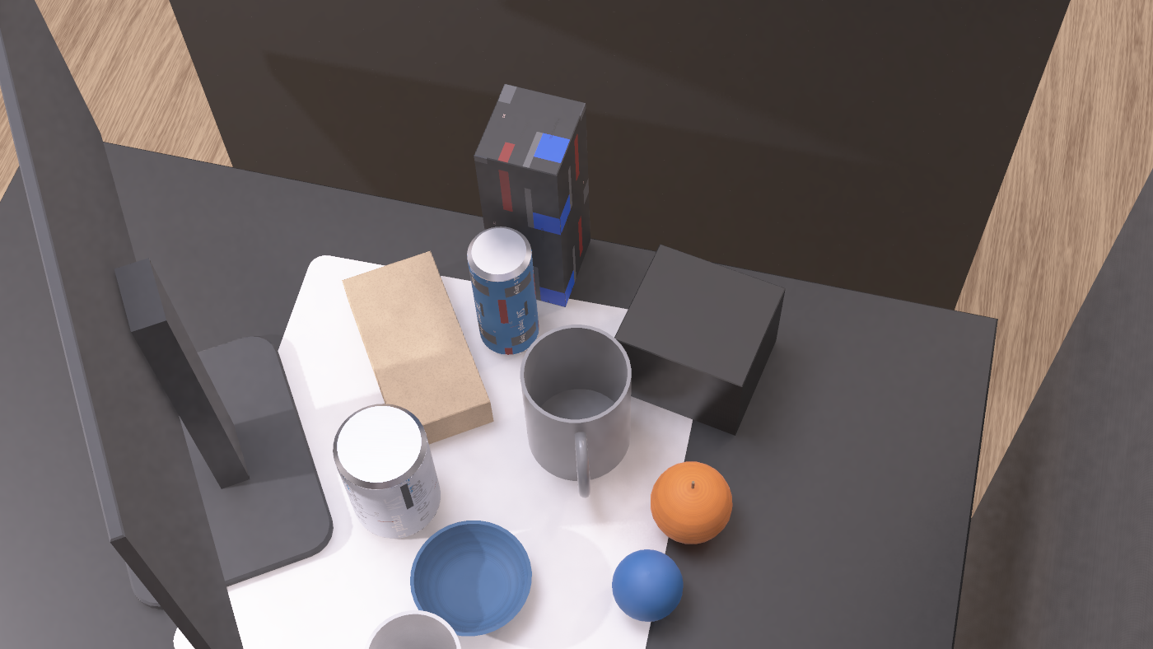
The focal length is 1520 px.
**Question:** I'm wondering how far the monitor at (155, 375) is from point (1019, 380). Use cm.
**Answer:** 139 cm

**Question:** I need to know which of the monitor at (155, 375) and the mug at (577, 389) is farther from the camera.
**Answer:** The mug

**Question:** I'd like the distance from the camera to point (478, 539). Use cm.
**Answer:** 125 cm

